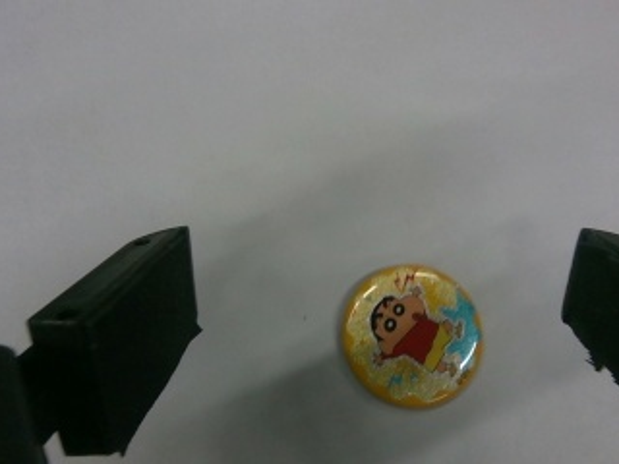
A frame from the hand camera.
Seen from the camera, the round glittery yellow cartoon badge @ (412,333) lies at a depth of 13 cm.
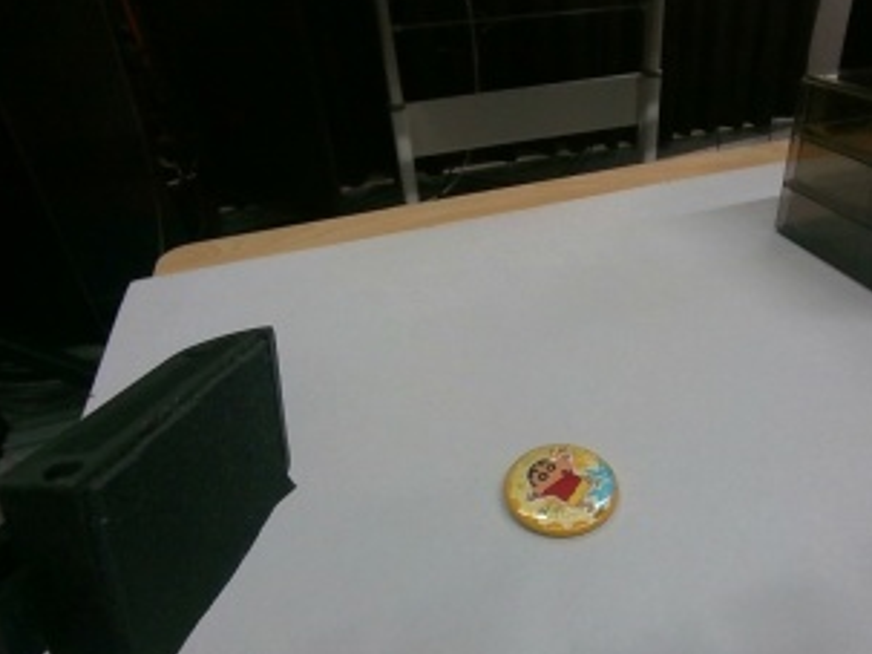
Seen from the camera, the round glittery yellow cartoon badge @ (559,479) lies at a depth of 25 cm.
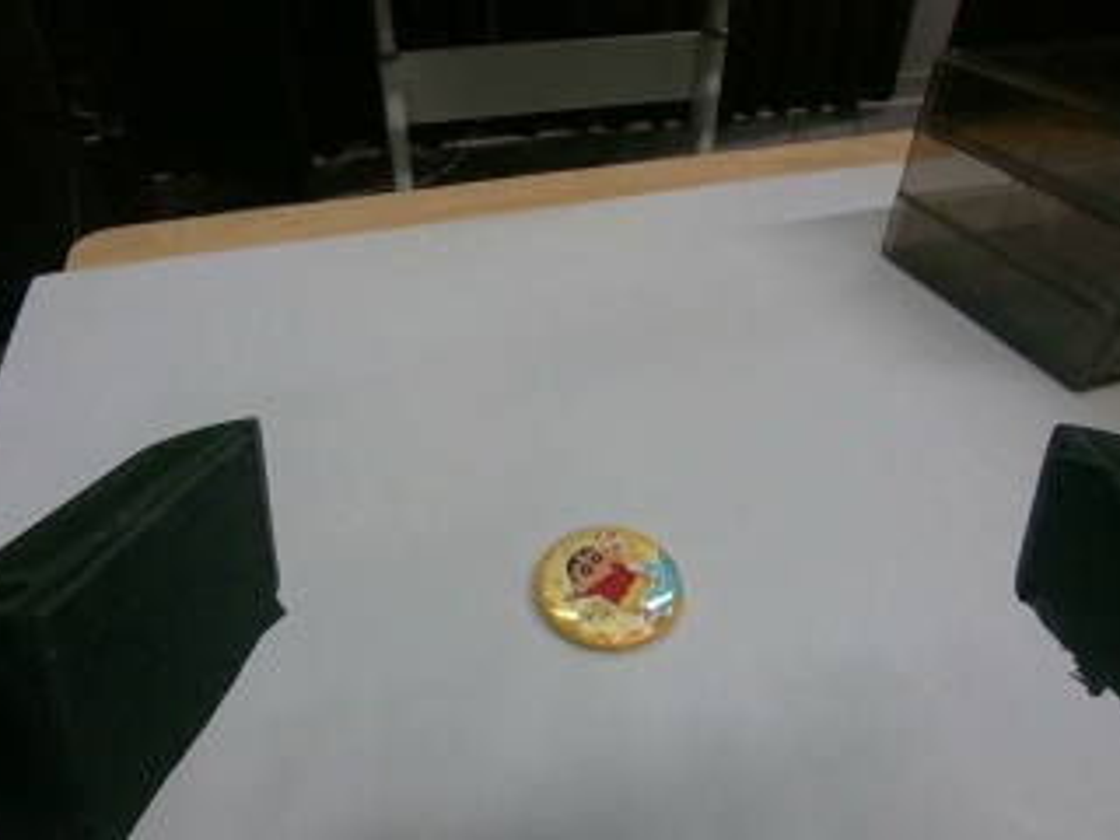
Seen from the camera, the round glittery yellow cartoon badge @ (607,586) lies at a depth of 23 cm.
